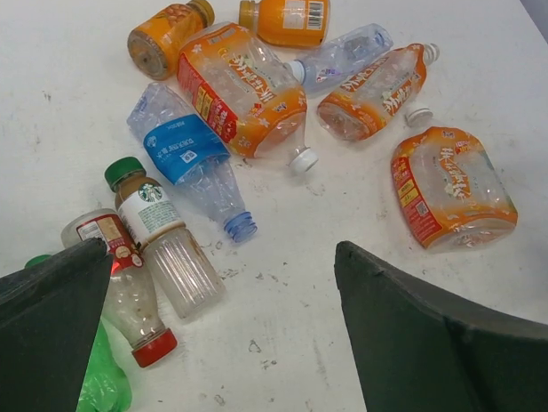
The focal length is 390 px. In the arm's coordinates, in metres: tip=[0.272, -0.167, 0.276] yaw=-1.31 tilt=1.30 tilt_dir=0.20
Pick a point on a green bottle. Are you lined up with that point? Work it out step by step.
Green bottle: pixel (103, 380)
Where the gripper would land if lowered vertically: (180, 317)
Error right in the picture: about -0.060 m
Error up in the picture: about -0.054 m
Picture right, in the arm's axes = (cos(yaw), sin(yaw)) = (cos(-1.31), sin(-1.31)) = (0.258, -0.966)
Picture up, in the arm's axes = (-sin(yaw), cos(yaw)) = (0.966, 0.258)
Move = error right * picture right + error up * picture up = -0.060 * (0.258, -0.966) + (-0.054) * (0.966, 0.258) = (-0.068, 0.044) m
New position = tip + move = (0.272, -0.167) + (-0.068, 0.044) = (0.204, -0.123) m
Length of the move = sqrt((-0.068)^2 + 0.044^2) = 0.081 m
Lined up (within 0.02 m)? 0.081 >= 0.02, so no
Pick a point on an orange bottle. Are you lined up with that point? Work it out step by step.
Orange bottle: pixel (289, 18)
Where the gripper would land if lowered vertically: (180, 317)
Error right in the picture: about 0.113 m
Error up in the picture: about 0.367 m
Picture right, in the arm's axes = (cos(yaw), sin(yaw)) = (cos(-1.31), sin(-1.31)) = (0.258, -0.966)
Picture up, in the arm's axes = (-sin(yaw), cos(yaw)) = (0.966, 0.258)
Move = error right * picture right + error up * picture up = 0.113 * (0.258, -0.966) + 0.367 * (0.966, 0.258) = (0.384, -0.014) m
New position = tip + move = (0.272, -0.167) + (0.384, -0.014) = (0.656, -0.181) m
Length of the move = sqrt(0.384^2 + (-0.014)^2) = 0.384 m
Lined up (within 0.02 m)? 0.384 >= 0.02, so no
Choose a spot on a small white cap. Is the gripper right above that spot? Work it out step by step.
Small white cap: pixel (306, 158)
Where the gripper would land if lowered vertically: (180, 317)
Error right in the picture: about 0.126 m
Error up in the picture: about 0.168 m
Picture right, in the arm's axes = (cos(yaw), sin(yaw)) = (cos(-1.31), sin(-1.31)) = (0.258, -0.966)
Picture up, in the arm's axes = (-sin(yaw), cos(yaw)) = (0.966, 0.258)
Move = error right * picture right + error up * picture up = 0.126 * (0.258, -0.966) + 0.168 * (0.966, 0.258) = (0.195, -0.078) m
New position = tip + move = (0.272, -0.167) + (0.195, -0.078) = (0.467, -0.245) m
Length of the move = sqrt(0.195^2 + (-0.078)^2) = 0.210 m
Lined up (within 0.02 m)? 0.210 >= 0.02, so no
